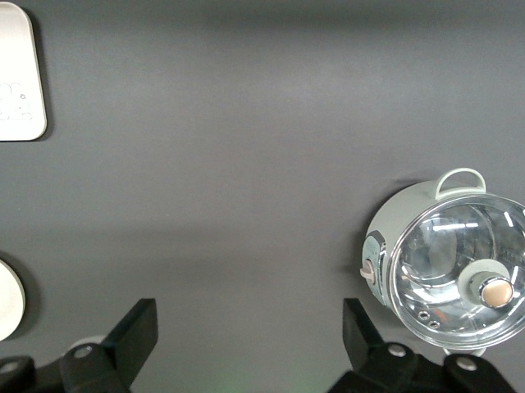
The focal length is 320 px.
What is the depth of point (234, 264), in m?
0.601
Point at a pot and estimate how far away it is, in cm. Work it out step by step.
Position in the image: (447, 261)
Edges: (442, 175), (442, 347)
Size in the image = 347 − 175 = 172 px
Real size ≈ 26.3 cm
Distance from the camera = focal length × real size ÷ size in the image = 320 × 26.3 ÷ 172 = 48.9 cm
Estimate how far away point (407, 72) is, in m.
0.530
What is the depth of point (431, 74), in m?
0.530
